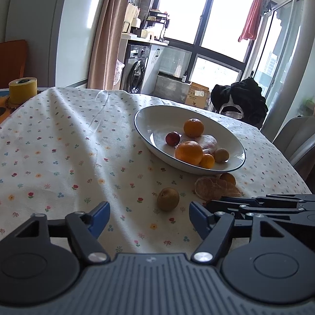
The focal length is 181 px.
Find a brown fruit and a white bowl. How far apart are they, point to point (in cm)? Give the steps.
Brown fruit: pixel (168, 199), depth ~ 19.9 cm
White bowl: pixel (159, 116), depth ~ 35.5 cm
Gap across the image ~ 13.4 cm
Depth gap = 35.5 - 19.9 = 15.6 cm
Straight-line distance = sqrt(gap across the image**2 + depth gap**2) = sqrt(13.4**2 + 15.6**2) = 20.6 cm
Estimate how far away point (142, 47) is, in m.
1.63
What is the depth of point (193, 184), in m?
0.26
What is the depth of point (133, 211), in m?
0.20
